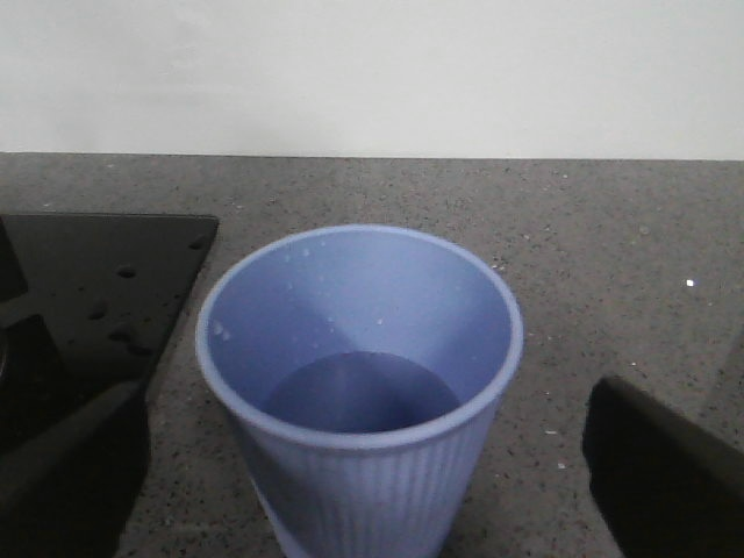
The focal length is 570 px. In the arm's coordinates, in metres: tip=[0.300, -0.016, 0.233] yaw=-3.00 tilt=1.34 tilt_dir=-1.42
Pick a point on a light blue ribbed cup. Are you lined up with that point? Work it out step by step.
Light blue ribbed cup: pixel (350, 290)
Going straight down, the gripper lands at: (381, 451)
Offset right in the picture: about -0.009 m
Offset up in the picture: about 0.077 m
Picture right, in the arm's axes = (cos(yaw), sin(yaw)) = (cos(-3.00), sin(-3.00)) = (-0.990, -0.141)
Picture up, in the arm's axes = (-sin(yaw), cos(yaw)) = (0.141, -0.990)
Move = offset right * picture right + offset up * picture up = -0.009 * (-0.990, -0.141) + 0.077 * (0.141, -0.990) = (0.020, -0.075) m
Target = tip + move = (0.300, -0.016) + (0.020, -0.075) = (0.320, -0.091) m
Distance to move = sqrt(0.020^2 + (-0.075)^2) = 0.078 m
Lined up (within 0.02 m)? 0.078 >= 0.02, so no
